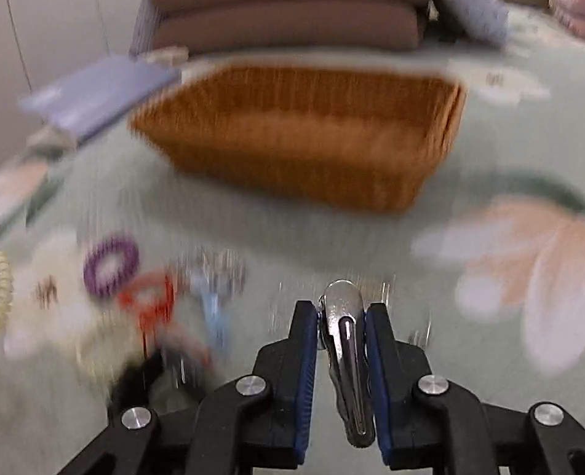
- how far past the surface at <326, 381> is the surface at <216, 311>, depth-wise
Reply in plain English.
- 1.1 in, approximately.
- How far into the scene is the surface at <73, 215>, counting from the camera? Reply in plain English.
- It's about 13.3 in away.
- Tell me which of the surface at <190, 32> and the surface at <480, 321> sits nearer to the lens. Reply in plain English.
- Should be the surface at <480, 321>.
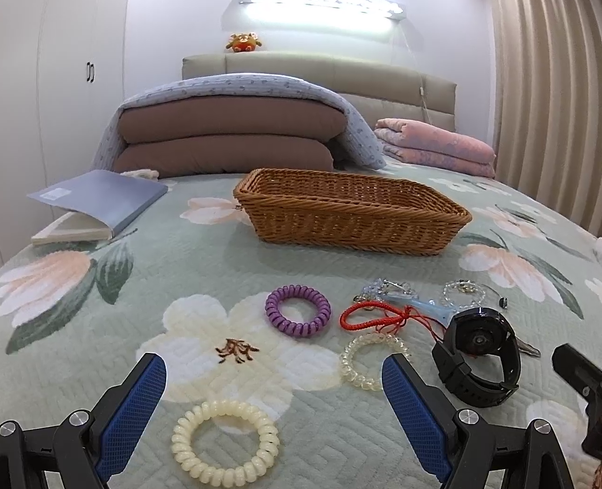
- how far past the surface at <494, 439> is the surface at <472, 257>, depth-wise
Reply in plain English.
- 11.9 in, approximately.
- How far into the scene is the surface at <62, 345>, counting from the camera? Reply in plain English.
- It's about 6.4 in away.
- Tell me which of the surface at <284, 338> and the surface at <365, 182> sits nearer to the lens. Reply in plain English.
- Should be the surface at <284, 338>.
